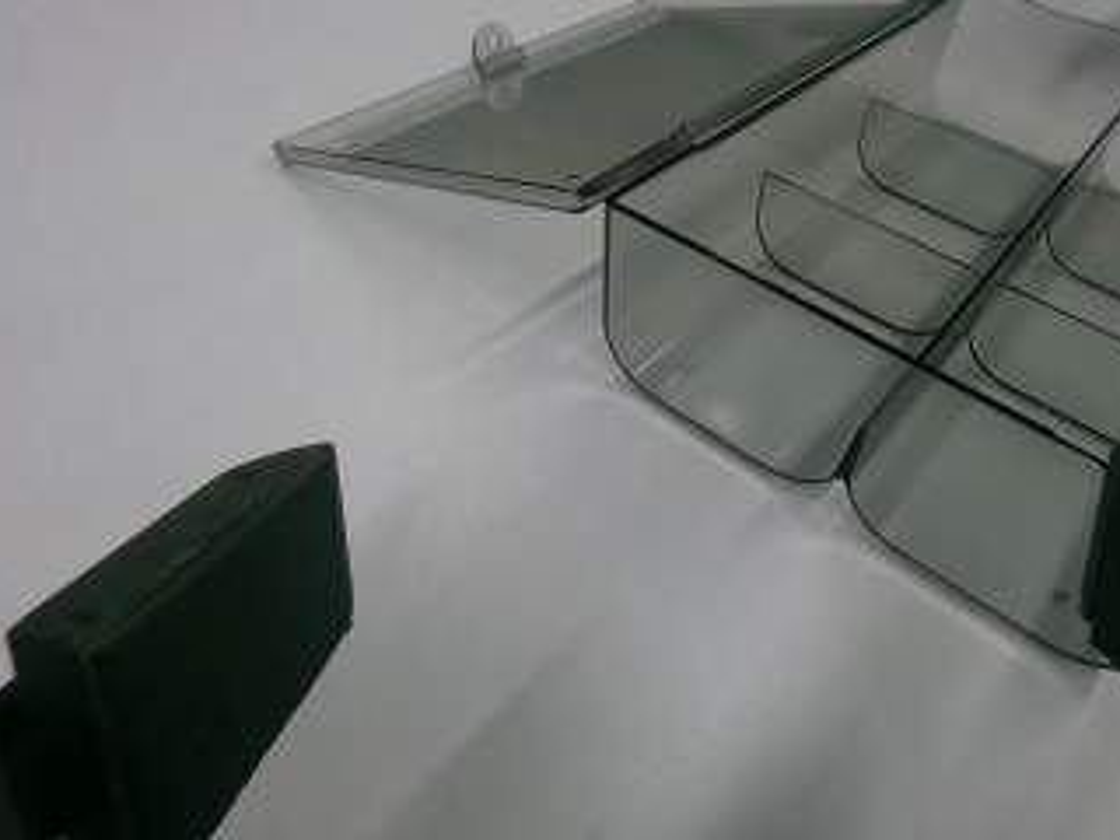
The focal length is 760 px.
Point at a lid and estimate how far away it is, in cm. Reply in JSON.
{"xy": [509, 113], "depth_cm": 25.2}
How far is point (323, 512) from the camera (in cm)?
8.3
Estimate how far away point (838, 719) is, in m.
0.13
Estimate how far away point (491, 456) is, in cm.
16.1
